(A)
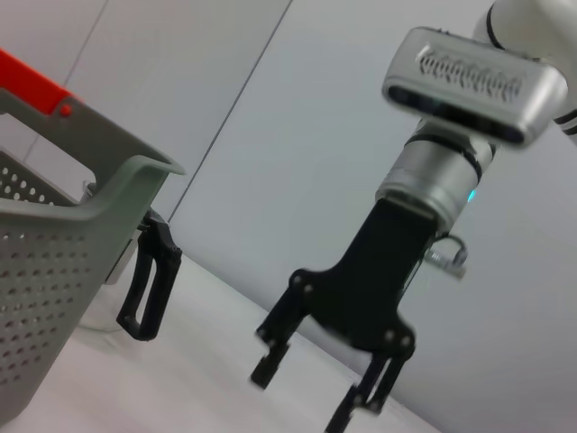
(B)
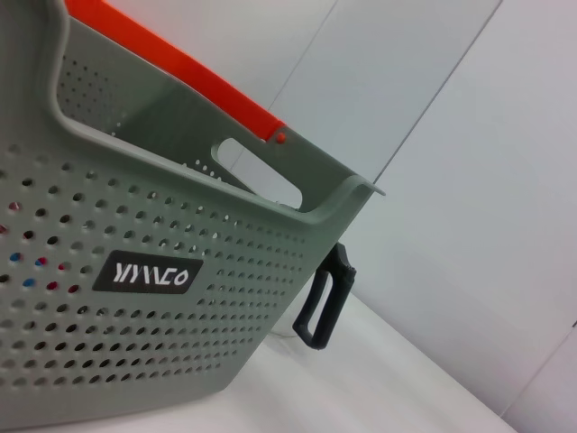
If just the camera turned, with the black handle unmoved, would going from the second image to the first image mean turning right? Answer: Yes
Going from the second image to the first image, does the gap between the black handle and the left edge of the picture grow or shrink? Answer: Shrink
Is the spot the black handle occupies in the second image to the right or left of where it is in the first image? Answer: Right
